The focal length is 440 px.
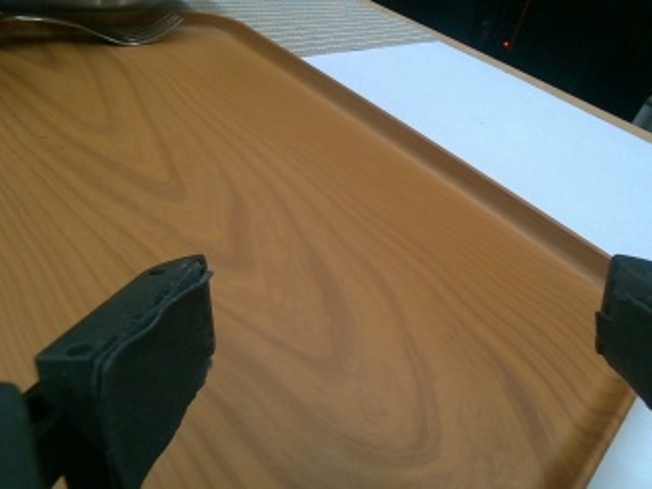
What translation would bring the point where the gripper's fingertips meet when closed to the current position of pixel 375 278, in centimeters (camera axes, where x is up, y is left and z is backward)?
(-0.7, -0.1, -6.9)

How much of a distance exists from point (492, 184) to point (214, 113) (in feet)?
0.53

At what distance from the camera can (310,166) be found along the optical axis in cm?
23.5

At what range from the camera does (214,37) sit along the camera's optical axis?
0.34 meters

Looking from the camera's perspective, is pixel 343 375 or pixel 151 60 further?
pixel 151 60

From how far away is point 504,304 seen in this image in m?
0.18

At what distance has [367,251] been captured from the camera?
0.627 ft

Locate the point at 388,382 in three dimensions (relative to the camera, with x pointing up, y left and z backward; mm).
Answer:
(-45, -21, -144)

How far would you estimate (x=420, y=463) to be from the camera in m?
0.13

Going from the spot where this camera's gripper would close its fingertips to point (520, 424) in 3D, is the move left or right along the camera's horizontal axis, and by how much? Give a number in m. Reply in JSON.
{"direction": "right", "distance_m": 0.044}

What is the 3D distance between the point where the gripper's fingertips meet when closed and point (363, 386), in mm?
51

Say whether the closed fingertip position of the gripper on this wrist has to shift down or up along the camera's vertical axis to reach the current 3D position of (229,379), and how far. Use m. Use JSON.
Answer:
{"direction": "down", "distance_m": 0.035}

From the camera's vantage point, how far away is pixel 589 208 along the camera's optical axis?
0.26 meters

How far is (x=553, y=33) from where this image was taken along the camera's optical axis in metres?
1.59

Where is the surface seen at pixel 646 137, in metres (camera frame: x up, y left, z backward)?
(0.100, -0.298, -0.383)

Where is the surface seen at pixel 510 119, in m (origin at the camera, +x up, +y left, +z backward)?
(0.101, -0.148, -0.342)

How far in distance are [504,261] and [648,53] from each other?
5.423ft

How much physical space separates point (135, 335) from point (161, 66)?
0.27m

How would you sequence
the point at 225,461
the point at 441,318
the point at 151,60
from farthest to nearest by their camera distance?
1. the point at 151,60
2. the point at 441,318
3. the point at 225,461

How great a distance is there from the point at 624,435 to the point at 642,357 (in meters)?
0.10

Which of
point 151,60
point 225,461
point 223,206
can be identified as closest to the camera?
point 225,461

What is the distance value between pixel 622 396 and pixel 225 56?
1.027 feet

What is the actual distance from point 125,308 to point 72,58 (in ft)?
0.88

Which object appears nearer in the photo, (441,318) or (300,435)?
(300,435)

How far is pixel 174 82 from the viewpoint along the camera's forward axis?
0.917 feet

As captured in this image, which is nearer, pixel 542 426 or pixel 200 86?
pixel 542 426

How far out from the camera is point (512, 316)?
0.17m
